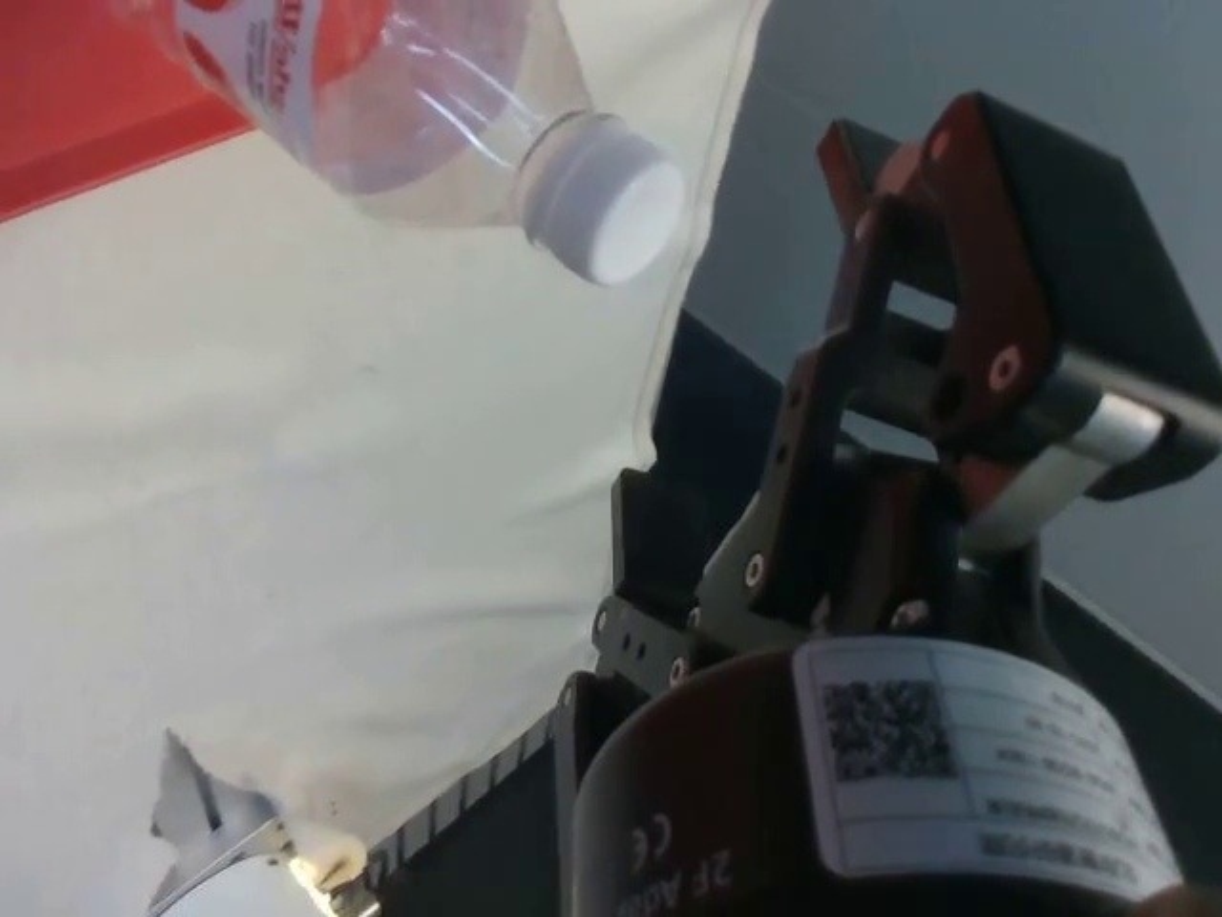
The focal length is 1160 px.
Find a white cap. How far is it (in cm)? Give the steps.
Pixel: (604, 205)
Edge pixels: (565, 263), (650, 142)
Span in pixels = √((650 - 565)² + (263 - 142)²) = 148 px
Physical span ≈ 3.0 cm
Depth = focal length · physical span / span in pixels = 1160 · 3.0 / 148 = 23.5 cm
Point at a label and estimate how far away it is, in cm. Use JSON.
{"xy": [249, 46], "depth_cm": 25.8}
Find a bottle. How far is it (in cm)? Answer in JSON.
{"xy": [443, 113], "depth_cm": 24.9}
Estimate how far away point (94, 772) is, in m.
0.65
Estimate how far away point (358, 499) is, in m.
0.68
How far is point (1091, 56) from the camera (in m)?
1.10
